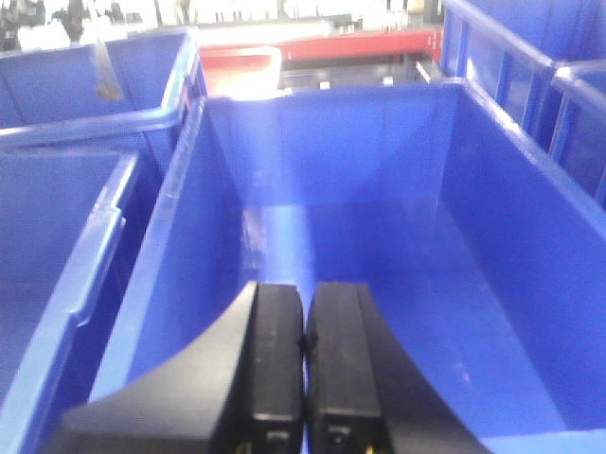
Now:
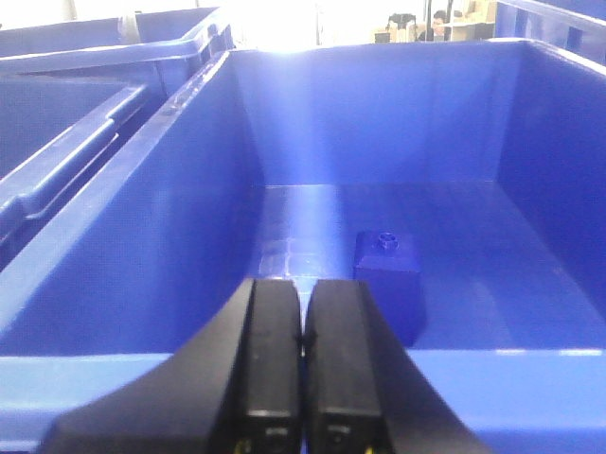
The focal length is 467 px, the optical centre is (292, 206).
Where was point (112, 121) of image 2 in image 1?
[119, 210]
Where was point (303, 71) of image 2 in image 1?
[270, 115]
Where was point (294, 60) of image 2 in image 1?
[262, 106]
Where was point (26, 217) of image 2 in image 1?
[77, 325]
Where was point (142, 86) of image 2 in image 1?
[134, 157]
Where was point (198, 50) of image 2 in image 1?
[178, 114]
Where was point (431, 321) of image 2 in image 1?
hidden
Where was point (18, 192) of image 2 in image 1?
[69, 309]
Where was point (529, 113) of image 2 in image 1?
[464, 148]
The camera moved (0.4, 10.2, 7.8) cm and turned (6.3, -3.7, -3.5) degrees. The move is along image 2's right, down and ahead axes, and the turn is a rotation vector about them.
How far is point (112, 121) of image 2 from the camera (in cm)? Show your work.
In image 1: (119, 210)
Lens distortion: small
Without the rotation = (119, 210) rotated by (-6.3, 3.7, 3.5) degrees = (150, 251)
Disparity in y = 251 − 121 = 130 px
Pixels from centre = 251 − 206 = 45 px
Depth = (focal length × move down − pixels from centre × move ahead) ÷ disparity = (467 × 10.2 − 45 × 7.8) ÷ 130 = (4763.4 − 351) ÷ 130 = 4412.4 ÷ 130 = 33.9 cm
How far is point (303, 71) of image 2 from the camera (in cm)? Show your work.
In image 1: (270, 115)
Lens distortion: small
Without the rotation = (270, 115) rotated by (-6.3, 3.7, 3.5) degrees = (304, 167)
Disparity in y = 167 − 71 = 96 px
Pixels from centre = 167 − 206 = -39 px
Depth = (focal length × move down − pixels from centre × move ahead) ÷ disparity = (467 × 10.2 − (-39) × 7.8) ÷ 96 = (4763.4 − (-304.2)) ÷ 96 = 5067.6 ÷ 96 = 52.8 cm
